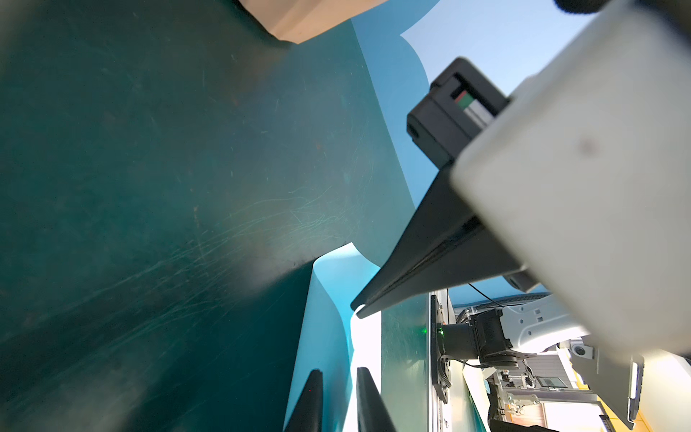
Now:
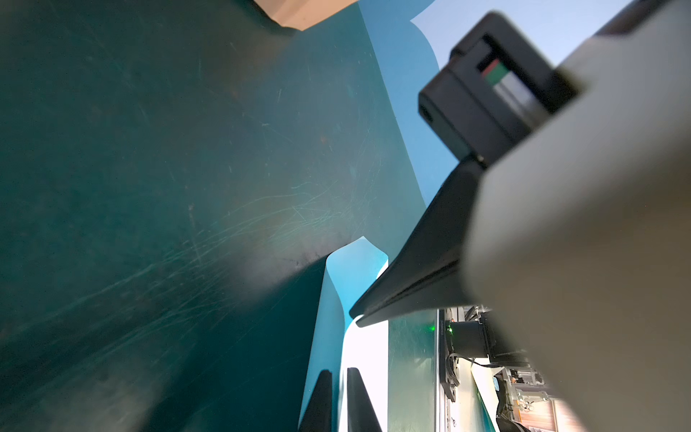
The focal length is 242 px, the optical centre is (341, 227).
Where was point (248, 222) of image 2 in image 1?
[249, 223]
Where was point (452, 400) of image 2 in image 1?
[445, 401]
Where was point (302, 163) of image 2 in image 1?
[298, 169]
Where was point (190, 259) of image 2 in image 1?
[195, 257]
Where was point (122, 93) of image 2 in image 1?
[134, 102]
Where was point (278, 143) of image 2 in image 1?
[276, 150]
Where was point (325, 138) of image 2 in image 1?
[319, 145]
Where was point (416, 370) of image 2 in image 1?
[408, 371]
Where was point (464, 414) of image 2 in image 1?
[456, 417]
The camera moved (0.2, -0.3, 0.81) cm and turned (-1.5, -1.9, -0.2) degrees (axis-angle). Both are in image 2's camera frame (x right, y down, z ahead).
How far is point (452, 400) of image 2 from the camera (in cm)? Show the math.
Match in image 1: (445, 401)
Lens distortion: small, but non-square pixels can throw off triangulation
Depth by eye ≈ 41.1 cm
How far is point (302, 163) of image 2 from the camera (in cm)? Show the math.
Match in image 1: (298, 169)
Lens distortion: small
Corrected for the turn = (298, 169) rotated by (1.5, 1.9, 0.2) degrees = (306, 162)
Shift in x = 306 − 302 = 4 px, too small to triangulate
Depth by eye ≈ 17.9 cm
